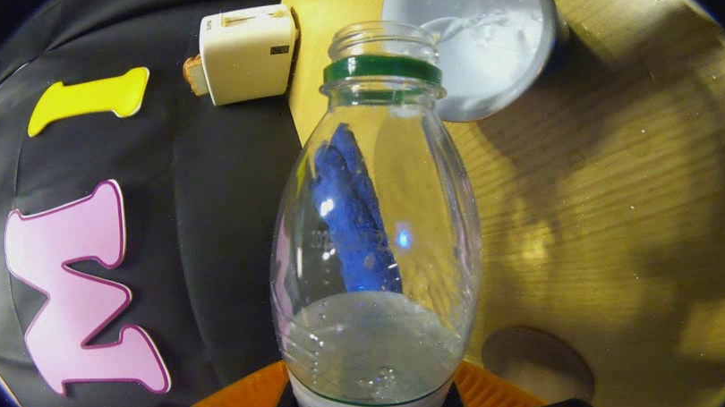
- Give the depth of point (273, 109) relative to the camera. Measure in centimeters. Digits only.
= 45.3
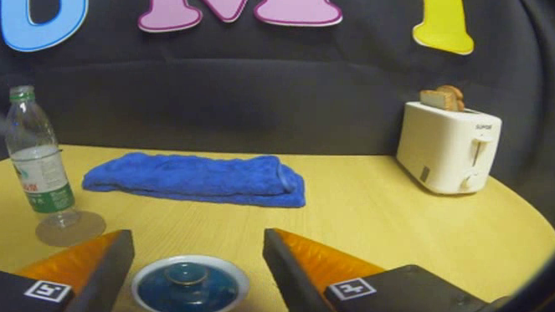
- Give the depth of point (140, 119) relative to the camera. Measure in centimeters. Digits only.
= 55.4
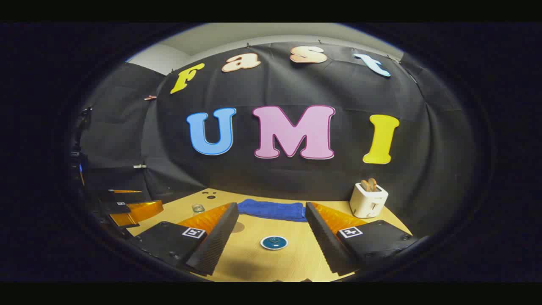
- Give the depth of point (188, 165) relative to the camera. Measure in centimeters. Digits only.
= 86.3
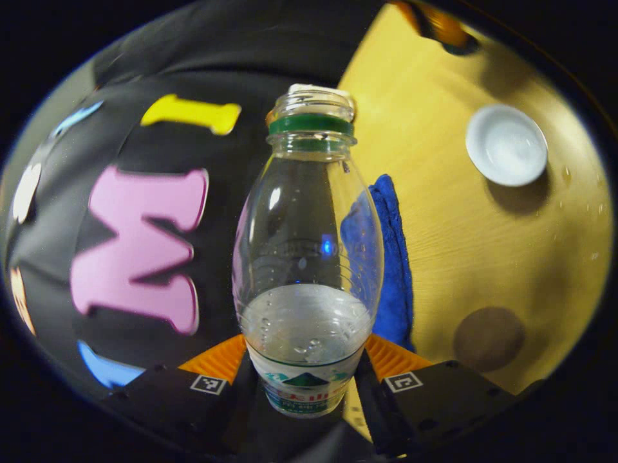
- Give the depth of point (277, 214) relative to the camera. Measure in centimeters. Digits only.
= 6.9
